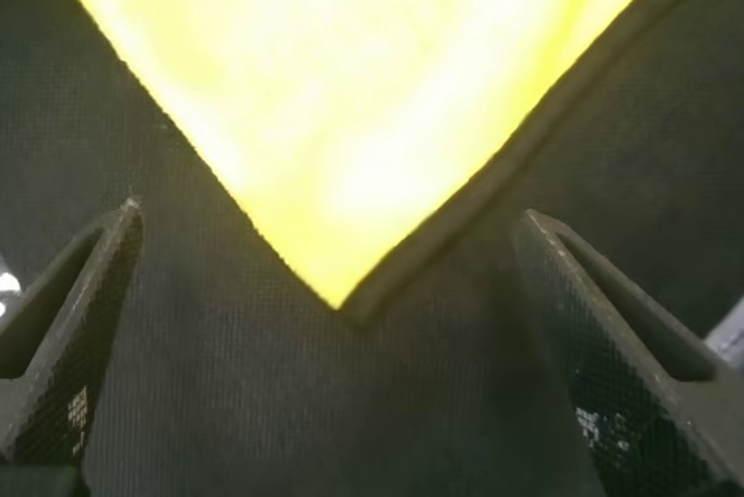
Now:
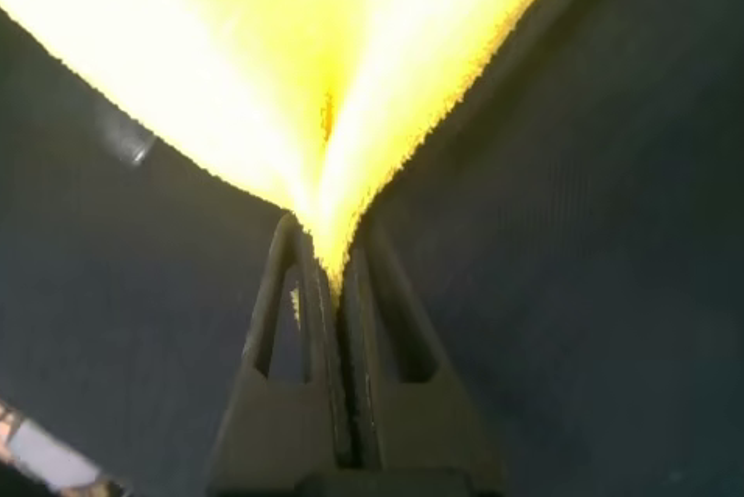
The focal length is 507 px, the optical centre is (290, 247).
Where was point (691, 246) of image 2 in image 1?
[546, 486]
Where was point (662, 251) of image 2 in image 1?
[519, 488]
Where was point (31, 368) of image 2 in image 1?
out of view
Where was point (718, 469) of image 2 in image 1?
out of view
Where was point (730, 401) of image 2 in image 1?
out of view
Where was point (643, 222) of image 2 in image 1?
[500, 456]
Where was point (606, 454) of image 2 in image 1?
out of view
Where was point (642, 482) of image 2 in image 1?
out of view
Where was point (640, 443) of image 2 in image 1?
out of view
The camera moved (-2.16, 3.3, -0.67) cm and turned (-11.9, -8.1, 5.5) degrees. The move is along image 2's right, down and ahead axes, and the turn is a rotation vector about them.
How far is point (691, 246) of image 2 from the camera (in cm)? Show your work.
In image 1: (546, 486)
Lens distortion: small
Without the rotation = (546, 486) rotated by (11.9, 8.1, -5.5) degrees = (639, 353)
Disparity in y = 353 - 246 = 107 px
Pixels from centre = 353 - 247 = 106 px
Depth = (focal length × move down - pixels from centre × move ahead) / disparity = (507 × 3.3 - 106 × (-0.67)) / 107 = (1673.1 - (-71.02)) / 107 = 1744.12 / 107 = 16.3 cm
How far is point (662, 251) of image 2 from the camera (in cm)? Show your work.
In image 1: (519, 488)
Lens distortion: small
Without the rotation = (519, 488) rotated by (11.9, 8.1, -5.5) degrees = (609, 356)
Disparity in y = 356 - 251 = 105 px
Pixels from centre = 356 - 247 = 109 px
Depth = (focal length × move down - pixels from centre × move ahead) / disparity = (507 × 3.3 - 109 × (-0.67)) / 105 = (1673.1 - (-73.03)) / 105 = 1746.13 / 105 = 16.6 cm
